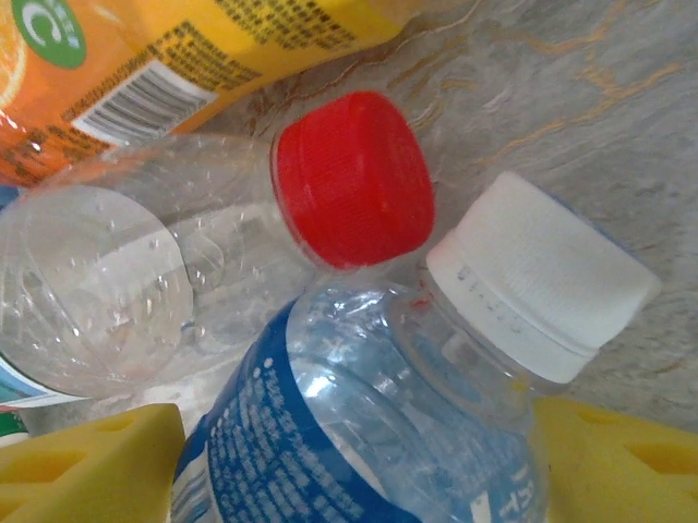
[request] Compute the lateral displacement of the white cap at (541,271) from the center of the fingertips. (Unit: centimeters)
[reply] 2.5 cm to the right
[request] Determine the vertical component, in the gripper camera image, of the white cap at (541,271)'s offset from the gripper's pointing line. (Unit: centimeters)
[reply] 4.6 cm up
[request] By how much, and which way, is the blue label at (278,429) off to the side of the gripper (centimeters)?
[reply] 1.2 cm to the left
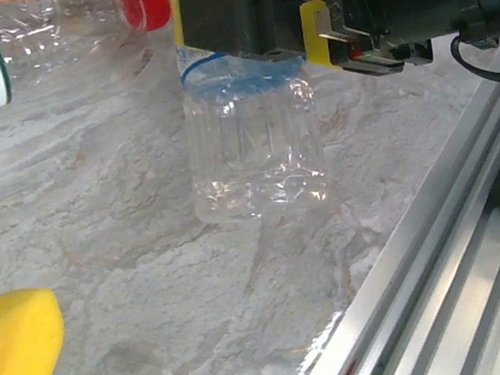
[request] Compute the lateral displacement of the metal rail at (436,247) from the center of the fingertips. (Unit: centimeters)
[reply] 10.1 cm to the right
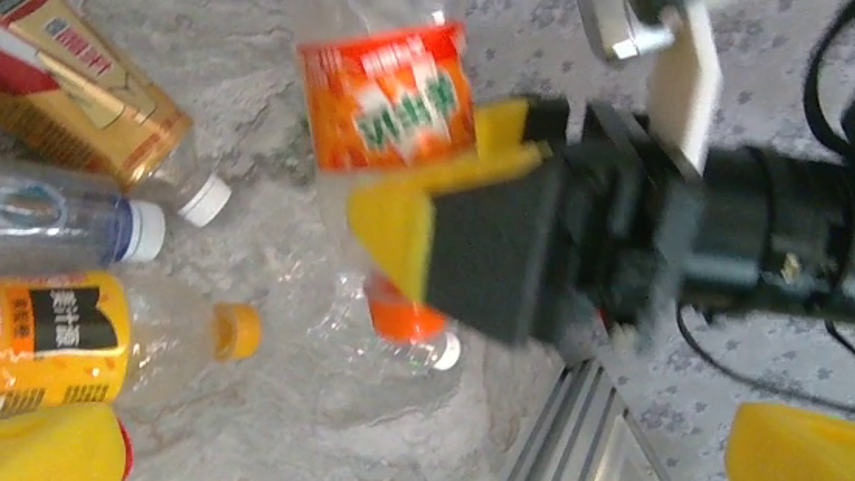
[request] Compute the lateral displacement of the orange label at (384,92) from the center of the fingertips. (Unit: centimeters)
[reply] 1.2 cm to the left
